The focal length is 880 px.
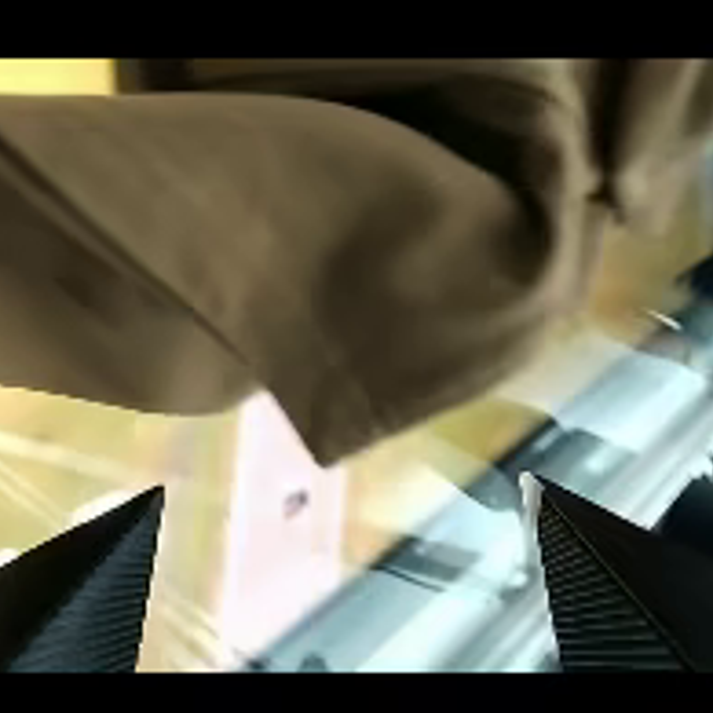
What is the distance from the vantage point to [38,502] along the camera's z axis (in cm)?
24.8

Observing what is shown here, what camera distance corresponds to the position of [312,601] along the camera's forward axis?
0.376 meters

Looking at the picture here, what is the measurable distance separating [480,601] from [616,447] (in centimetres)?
16.8

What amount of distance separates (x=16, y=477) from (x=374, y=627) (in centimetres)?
23.4

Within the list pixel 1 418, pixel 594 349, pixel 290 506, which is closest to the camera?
pixel 1 418

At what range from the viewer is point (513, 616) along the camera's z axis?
564 millimetres

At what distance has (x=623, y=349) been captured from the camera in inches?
22.65

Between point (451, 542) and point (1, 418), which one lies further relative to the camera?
point (451, 542)

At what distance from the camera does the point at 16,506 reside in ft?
0.796

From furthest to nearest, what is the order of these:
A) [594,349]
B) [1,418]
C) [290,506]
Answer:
[594,349] > [290,506] > [1,418]

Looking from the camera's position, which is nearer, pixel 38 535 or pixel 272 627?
pixel 38 535

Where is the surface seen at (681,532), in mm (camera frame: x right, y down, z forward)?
(253, 137, 683)

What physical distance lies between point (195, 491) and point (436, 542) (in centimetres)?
18.8

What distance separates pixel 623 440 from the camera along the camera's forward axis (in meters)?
0.623

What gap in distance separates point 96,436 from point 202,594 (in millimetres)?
91

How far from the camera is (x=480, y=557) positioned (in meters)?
0.496

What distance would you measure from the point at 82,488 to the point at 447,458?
8.51 inches

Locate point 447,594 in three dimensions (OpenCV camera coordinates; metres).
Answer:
(0.050, 0.130, 0.477)

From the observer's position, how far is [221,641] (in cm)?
33.5

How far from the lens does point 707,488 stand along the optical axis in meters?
0.715

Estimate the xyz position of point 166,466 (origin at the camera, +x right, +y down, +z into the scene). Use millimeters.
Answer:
(-61, 35, 281)

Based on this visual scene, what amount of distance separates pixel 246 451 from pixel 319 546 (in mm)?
77

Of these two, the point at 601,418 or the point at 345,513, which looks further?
the point at 601,418
